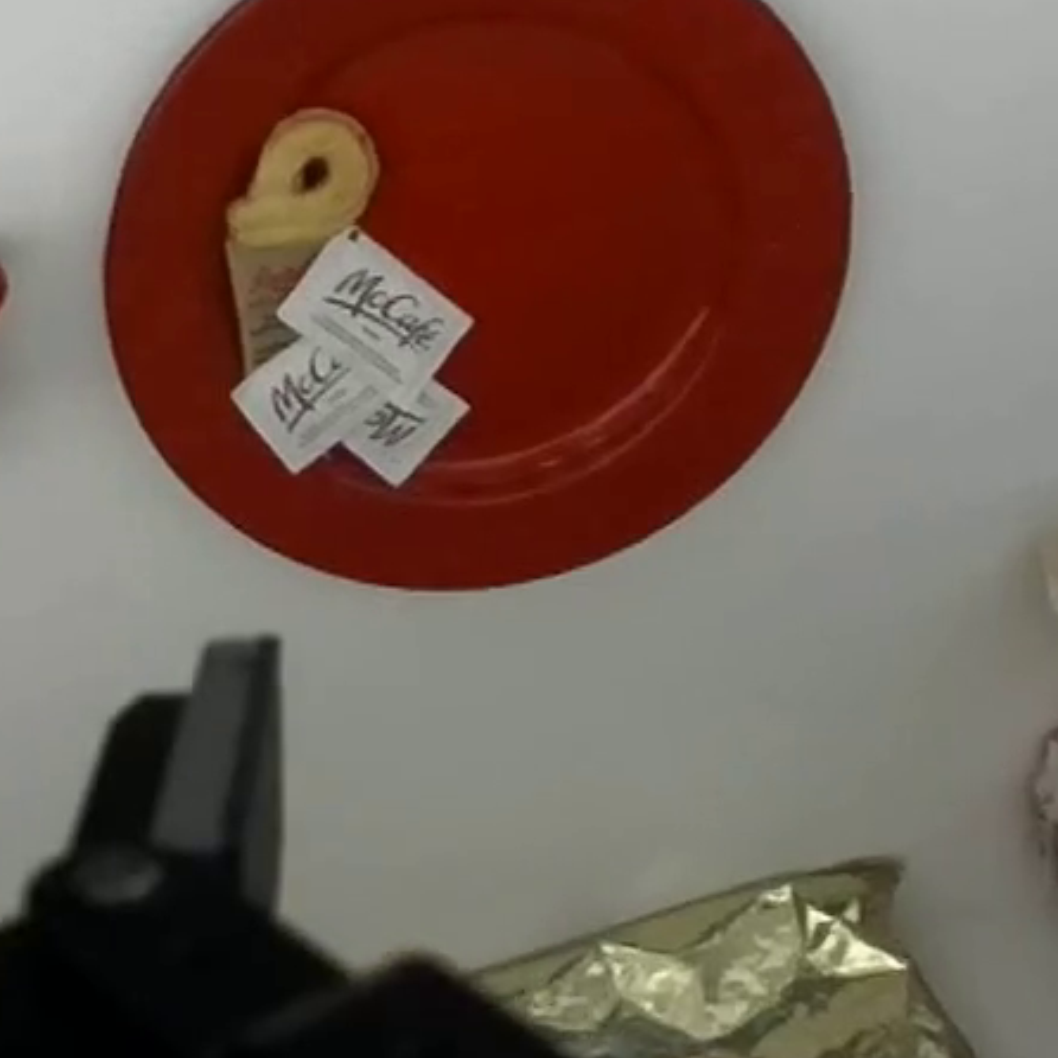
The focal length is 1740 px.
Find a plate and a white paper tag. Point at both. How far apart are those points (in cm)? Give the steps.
Plate: at (582, 96), depth ≈ 56.9 cm
White paper tag: at (361, 304), depth ≈ 58.9 cm
Offset in the image plane ≈ 9.8 cm
Depth offset = 58.9 - 56.9 = 2.0 cm
Total distance = sqrt(offset in the image plane^2 + depth offset^2) = sqrt(9.8^2 + 2.0^2) = 10.0 cm
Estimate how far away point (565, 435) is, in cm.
63.6
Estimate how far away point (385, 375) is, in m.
0.602
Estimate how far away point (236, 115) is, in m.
0.557
